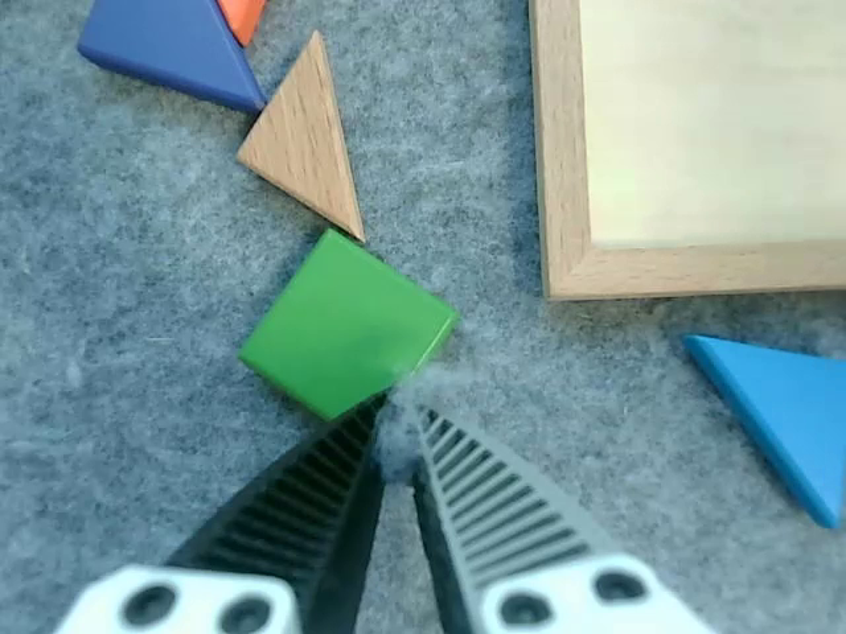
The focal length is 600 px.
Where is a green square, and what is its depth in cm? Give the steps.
Position in the image: (346, 341)
Edge pixels: (299, 402), (395, 271)
Span in pixels = sqrt((395 - 299)^2 + (402 - 271)^2) = 162 px
Real span: about 3.5 cm
Distance from the camera = focal length * real span / span in pixels = 600 * 3.5 / 162 = 13.0 cm
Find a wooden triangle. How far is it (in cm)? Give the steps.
Position in the image: (307, 139)
Edge pixels: (239, 157), (342, 135)
Span in pixels = sqrt((342 - 239)^2 + (157 - 135)^2) = 105 px
Real span: about 2.4 cm
Distance from the camera = focal length * real span / span in pixels = 600 * 2.4 / 105 = 13.7 cm
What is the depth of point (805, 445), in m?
0.12
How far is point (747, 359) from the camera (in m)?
0.12
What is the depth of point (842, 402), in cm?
12.2
